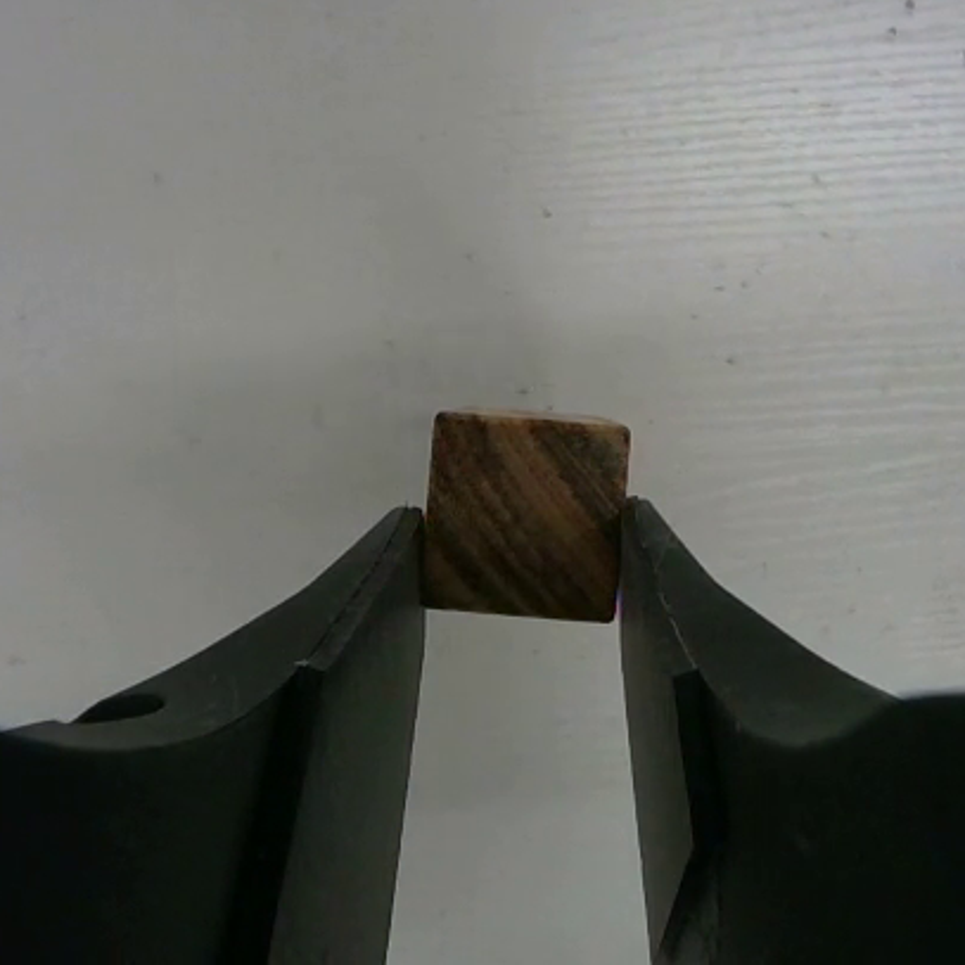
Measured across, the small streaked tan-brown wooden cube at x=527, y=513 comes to 0.028 m.
